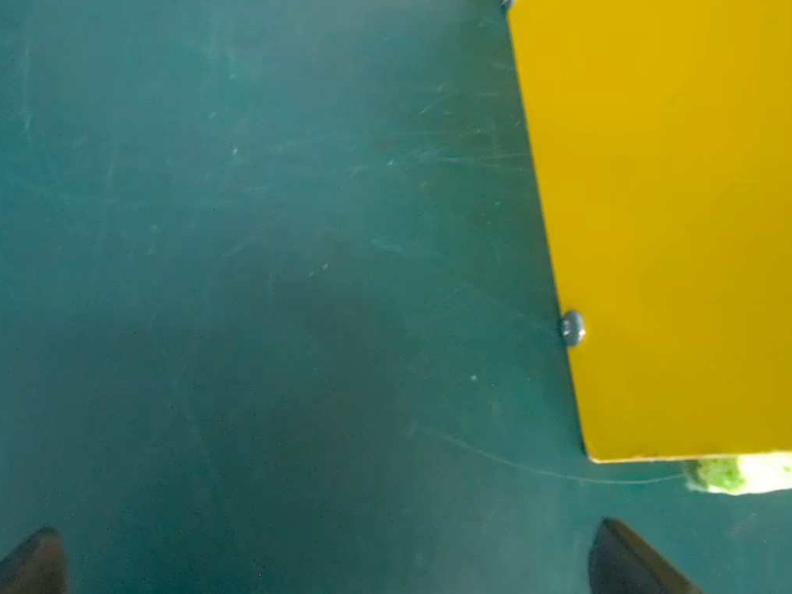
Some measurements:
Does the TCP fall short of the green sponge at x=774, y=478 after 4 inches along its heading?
No
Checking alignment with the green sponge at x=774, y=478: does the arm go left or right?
Right
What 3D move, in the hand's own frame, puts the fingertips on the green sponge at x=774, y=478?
5.3 inches right / 1.7 inches down / 1.8 inches forward
